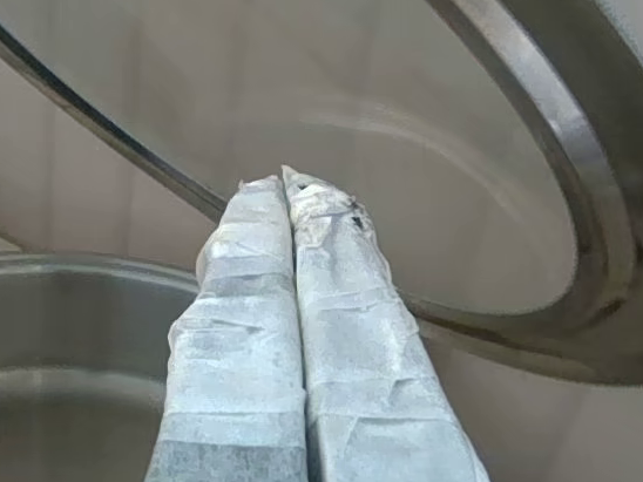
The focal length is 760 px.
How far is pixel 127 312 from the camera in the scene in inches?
16.05

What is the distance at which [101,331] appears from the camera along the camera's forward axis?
0.405m

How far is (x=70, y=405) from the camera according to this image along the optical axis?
0.393 metres

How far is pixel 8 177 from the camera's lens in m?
0.501

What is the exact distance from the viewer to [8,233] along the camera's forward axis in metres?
0.521

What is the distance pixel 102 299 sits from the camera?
405mm

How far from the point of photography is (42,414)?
38.6 centimetres

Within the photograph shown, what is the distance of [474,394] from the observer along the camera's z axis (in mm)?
370
